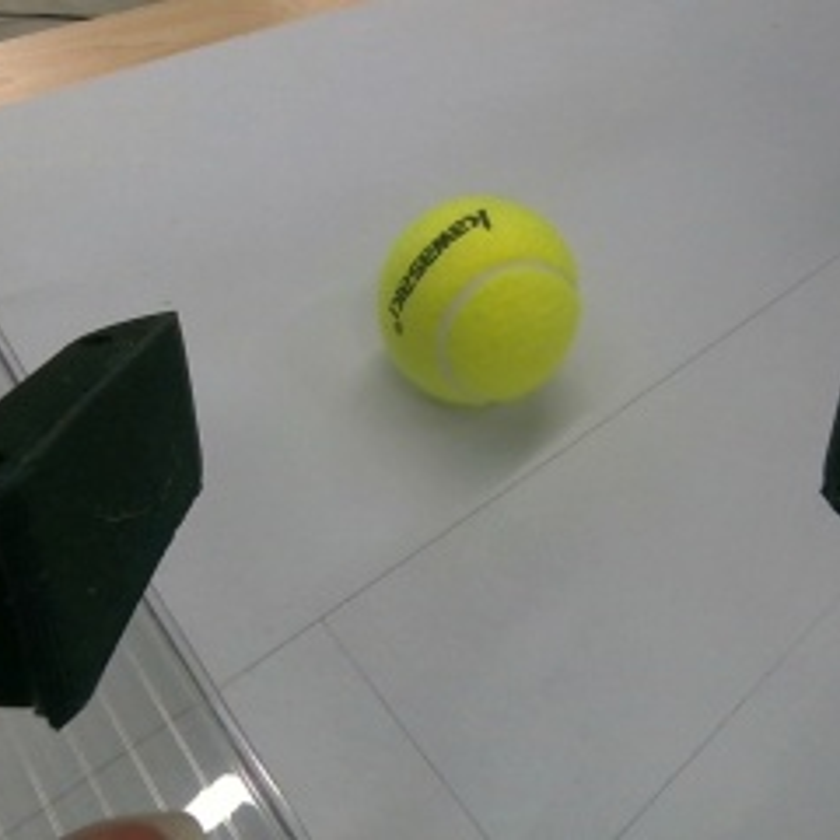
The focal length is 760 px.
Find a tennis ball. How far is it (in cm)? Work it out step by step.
Location: (477, 281)
Endpoints: (479, 197), (479, 404)
Size in the image = 404 − 197 = 207 px
True size ≈ 6.3 cm
Depth = focal length × true size ÷ size in the image = 760 × 6.3 ÷ 207 = 23.1 cm
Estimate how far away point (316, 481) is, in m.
0.240
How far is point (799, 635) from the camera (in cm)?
22.5
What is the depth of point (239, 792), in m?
0.184
